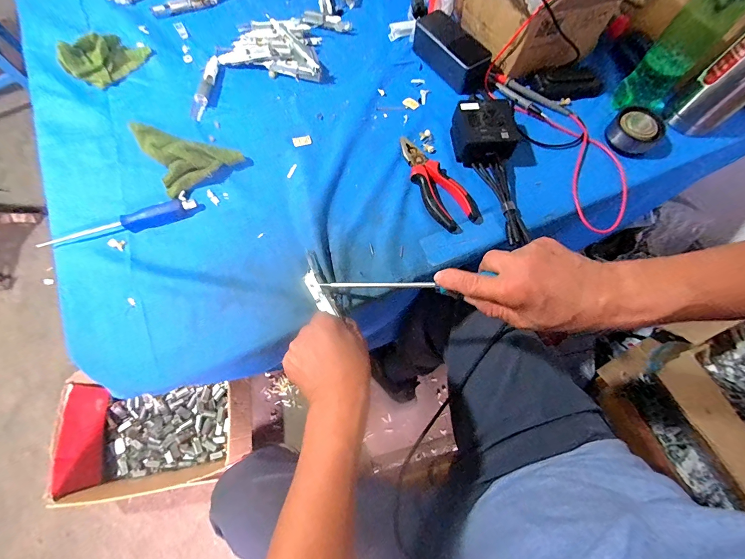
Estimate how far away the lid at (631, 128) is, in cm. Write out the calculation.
Opposite edges: (651, 111), (617, 153)
Actual size parallel to the image plane ~ 7.9 cm
Apparent size = sqrt((651 - 617)**2 + (153 - 111)**2) = 54 px
Focal length ~ 340 px
Distance = focal length * actual size / apparent size = 340 * 7.9 / 54 = 49.7 cm
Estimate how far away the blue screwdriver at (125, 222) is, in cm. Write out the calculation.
Opposite edges: (36, 247), (193, 200)
Actual size parallel to the image plane ~ 20.8 cm
Apparent size = sqrt((193 - 36)**2 + (247 - 200)**2) = 164 px
Distance = focal length * actual size / apparent size = 340 * 20.8 / 164 = 43.1 cm
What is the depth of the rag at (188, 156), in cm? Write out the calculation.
Opposite edges: (129, 128), (247, 161)
Actual size parallel to the image plane ~ 17.0 cm
Apparent size = sqrt((247 - 129)**2 + (161 - 128)**2) = 123 px
Distance = focal length * actual size / apparent size = 340 * 17.0 / 123 = 47.0 cm
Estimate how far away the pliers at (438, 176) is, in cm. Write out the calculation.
Opposite edges: (400, 138), (481, 222)
Actual size parallel to the image plane ~ 16.1 cm
Apparent size = sqrt((481 - 400)**2 + (222 - 138)**2) = 117 px
Distance = focal length * actual size / apparent size = 340 * 16.1 / 117 = 46.8 cm
